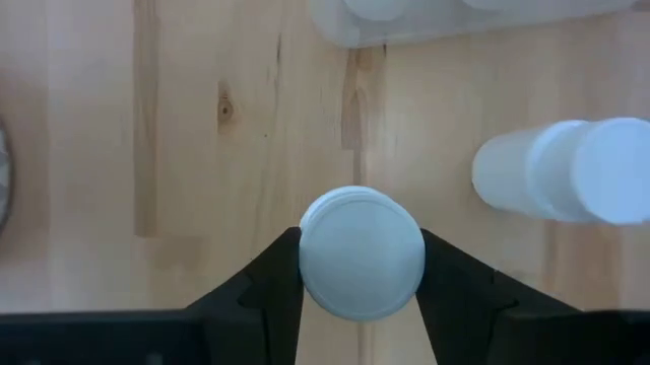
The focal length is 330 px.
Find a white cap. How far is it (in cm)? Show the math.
Pixel: (310, 254)
Edges: (362, 187), (362, 320)
Size in pixels = 320 - 187 = 133 px
Real size: about 3.8 cm
Distance from the camera = focal length * real size / size in pixels = 330 * 3.8 / 133 = 9.4 cm
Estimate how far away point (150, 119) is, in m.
0.175
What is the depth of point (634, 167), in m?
0.106
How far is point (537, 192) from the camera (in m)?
0.127
